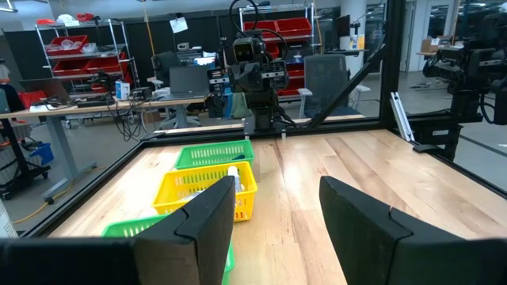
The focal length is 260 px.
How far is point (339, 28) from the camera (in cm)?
351.6
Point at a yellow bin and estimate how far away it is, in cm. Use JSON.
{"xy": [185, 181], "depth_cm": 46.1}
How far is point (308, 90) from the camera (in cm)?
266.8
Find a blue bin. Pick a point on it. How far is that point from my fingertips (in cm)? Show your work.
Where the fingertips would meet: at (279, 189), depth ≈ 11.0 cm
Blue bin: at (43, 151), depth ≈ 284.4 cm
Forward = object depth − fingertip depth = 284.4 − 11.0 = 273.4 cm
Right of the fingertips ≈ -239.3 cm
Down from the fingertips ≈ 5.8 cm
Distance = √(forward² + right² + down²) = √(273.4² + (-239.3)² + 5.8²) = 363.4 cm
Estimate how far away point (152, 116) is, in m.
3.691
